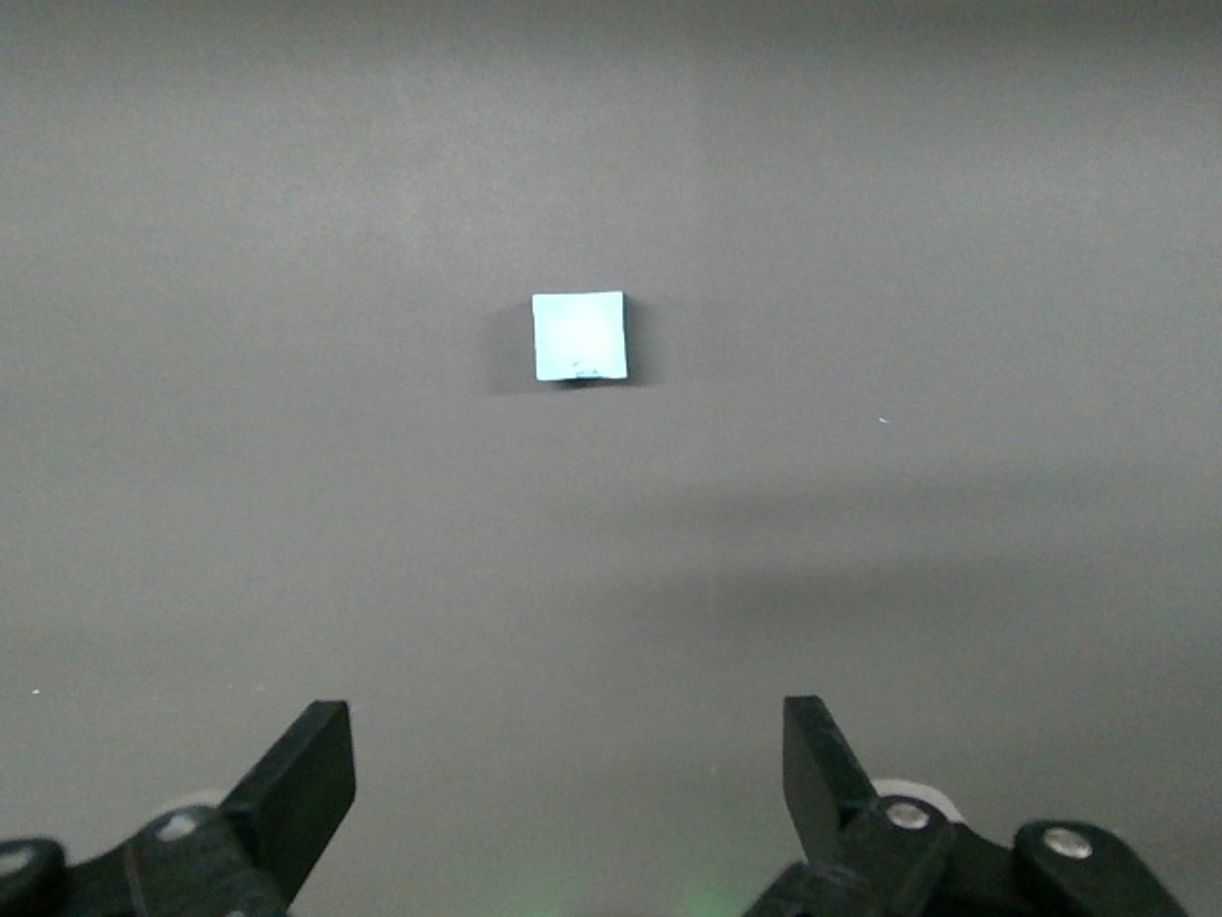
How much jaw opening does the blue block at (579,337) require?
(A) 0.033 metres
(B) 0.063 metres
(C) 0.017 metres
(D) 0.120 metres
(B)
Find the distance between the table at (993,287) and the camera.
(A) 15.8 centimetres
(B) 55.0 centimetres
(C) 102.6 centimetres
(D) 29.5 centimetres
(B)
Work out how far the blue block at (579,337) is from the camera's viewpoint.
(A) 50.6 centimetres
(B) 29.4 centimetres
(A)
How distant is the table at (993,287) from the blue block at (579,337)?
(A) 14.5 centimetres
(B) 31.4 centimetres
(B)
